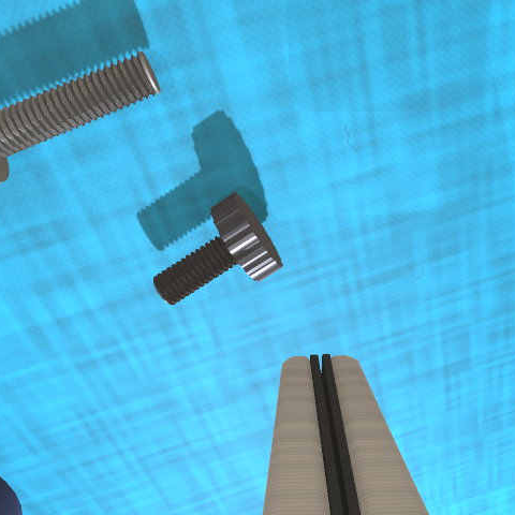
how should the end effector move to reach the bolt near (217, 256), relative to itself left: 2.3cm; up: 0.5cm; forward: 4.0cm
how should the end effector move to reach the bolt near (32, 121), relative to itself left: 6.1cm; up: 4.2cm; forward: 3.2cm
how should the end effector move to reach the spot at (133, 454), relative to itself left: 6.1cm; down: 8.5cm; forward: 5.7cm
how should the end effector move to reach the spot at (77, 487), relative to itself left: 8.3cm; down: 9.9cm; forward: 5.4cm
how should the end effector move to reach the spot at (236, 422), relative to itself left: 2.2cm; down: 7.6cm; forward: 6.3cm
